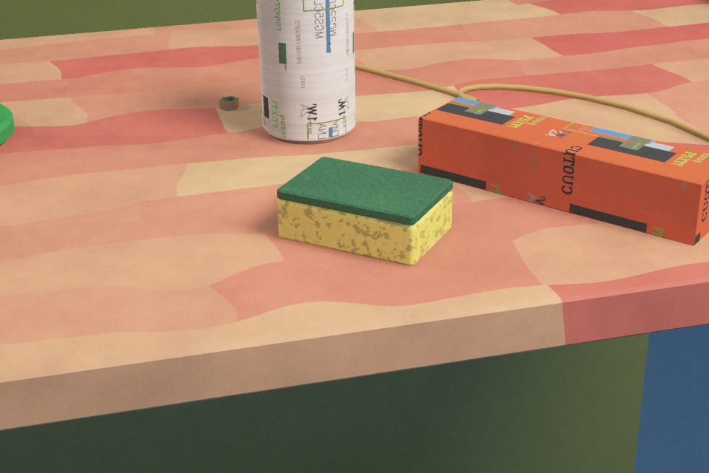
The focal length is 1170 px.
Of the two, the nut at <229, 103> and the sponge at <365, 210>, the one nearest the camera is the sponge.
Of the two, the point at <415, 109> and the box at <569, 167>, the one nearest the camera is the box at <569, 167>.
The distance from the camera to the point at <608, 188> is 67.8 cm.
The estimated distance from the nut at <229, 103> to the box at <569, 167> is 29.0 cm.
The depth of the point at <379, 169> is 68.6 cm.
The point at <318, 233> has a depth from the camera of 66.1 cm.
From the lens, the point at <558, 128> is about 72.0 cm away.
